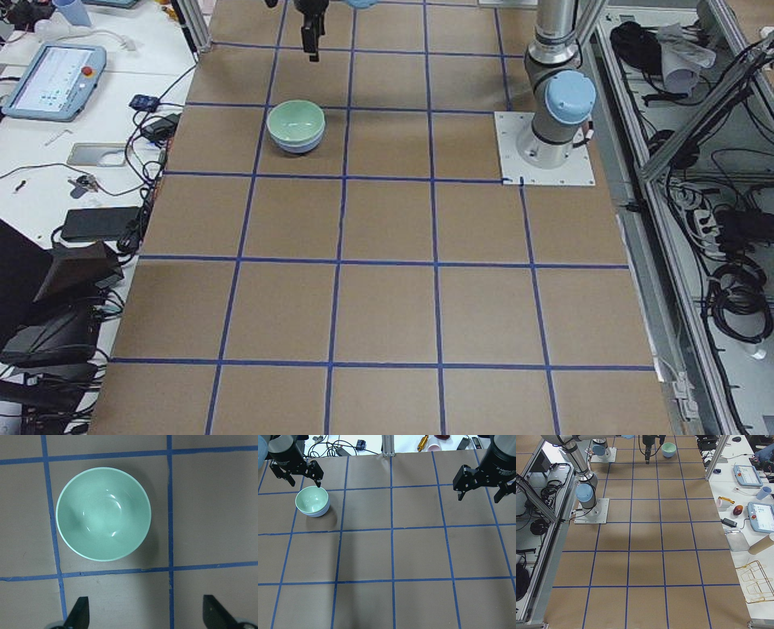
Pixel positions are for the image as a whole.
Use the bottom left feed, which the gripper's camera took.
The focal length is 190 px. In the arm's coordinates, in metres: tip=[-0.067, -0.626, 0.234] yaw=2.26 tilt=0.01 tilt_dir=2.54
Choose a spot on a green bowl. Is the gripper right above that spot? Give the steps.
Green bowl: at (103, 514)
Spot straight below the gripper: (135, 547)
Error right in the picture ≈ -0.062 m
Error up in the picture ≈ 0.072 m
Picture right, in the arm's axes = (cos(yaw), sin(yaw)) = (cos(2.26), sin(2.26)) = (-0.636, 0.772)
Picture up, in the arm's axes = (-sin(yaw), cos(yaw)) = (-0.772, -0.636)
Move = error right × picture right + error up × picture up = -0.062 × (-0.636, 0.772) + 0.072 × (-0.772, -0.636) = (-0.016, -0.094) m
Target = tip + move = (-0.067, -0.626) + (-0.016, -0.094) = (-0.083, -0.720) m
Distance to move = √((-0.016)² + (-0.094)²) = 0.095 m
Lined up (within 0.02 m)? 0.095 ≥ 0.02, so no
